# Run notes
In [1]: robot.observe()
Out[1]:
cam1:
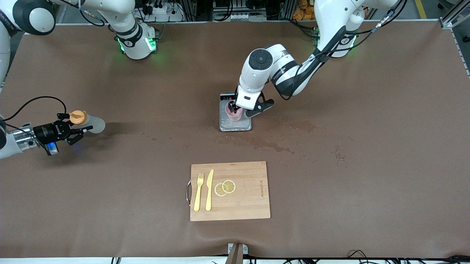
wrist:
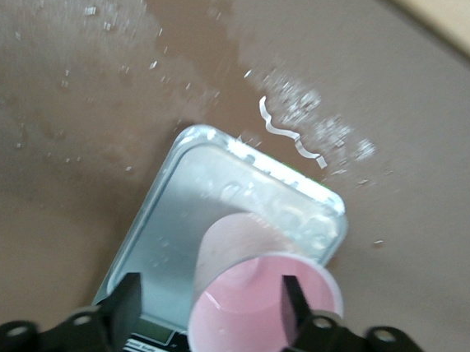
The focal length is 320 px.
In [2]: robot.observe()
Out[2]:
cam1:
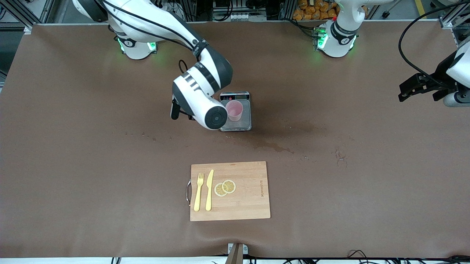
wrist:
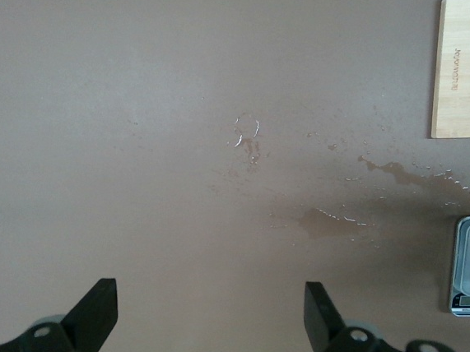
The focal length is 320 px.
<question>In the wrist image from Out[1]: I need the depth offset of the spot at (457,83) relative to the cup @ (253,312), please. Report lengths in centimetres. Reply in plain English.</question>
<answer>The depth of the spot at (457,83) exceeds that of the cup @ (253,312) by 6.5 cm.</answer>
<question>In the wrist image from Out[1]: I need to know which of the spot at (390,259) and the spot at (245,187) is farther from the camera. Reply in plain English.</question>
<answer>As for the spot at (390,259) and the spot at (245,187), the farther away is the spot at (390,259).</answer>
